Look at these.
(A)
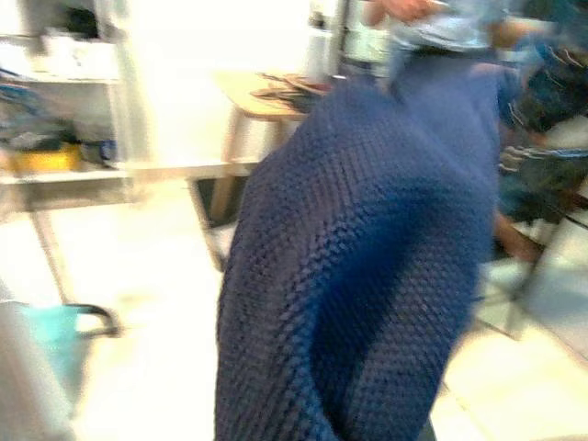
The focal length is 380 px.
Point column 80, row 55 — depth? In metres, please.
1.48
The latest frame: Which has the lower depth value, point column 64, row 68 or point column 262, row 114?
point column 262, row 114
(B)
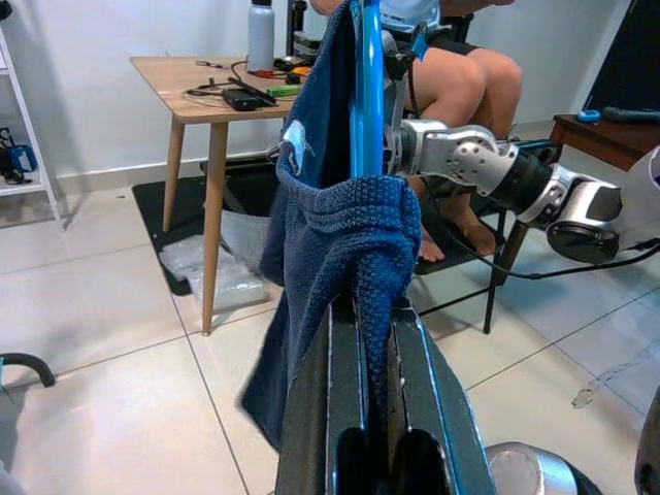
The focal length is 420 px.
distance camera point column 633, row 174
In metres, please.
0.39
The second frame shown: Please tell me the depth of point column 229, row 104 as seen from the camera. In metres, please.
1.12
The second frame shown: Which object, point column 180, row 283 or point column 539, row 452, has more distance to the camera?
point column 180, row 283
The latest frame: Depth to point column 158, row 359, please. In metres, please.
1.26
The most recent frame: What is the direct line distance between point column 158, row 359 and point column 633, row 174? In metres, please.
1.26
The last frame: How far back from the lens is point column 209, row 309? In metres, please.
1.33
